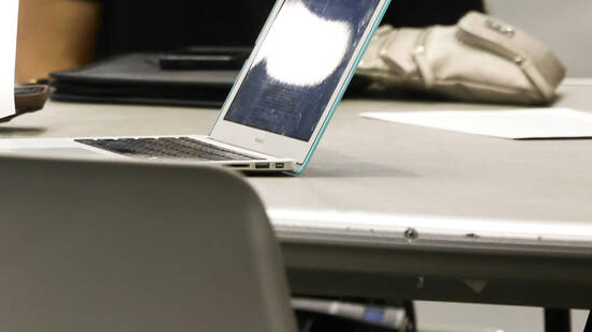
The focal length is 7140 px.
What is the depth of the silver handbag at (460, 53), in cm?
657.7
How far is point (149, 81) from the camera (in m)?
6.564
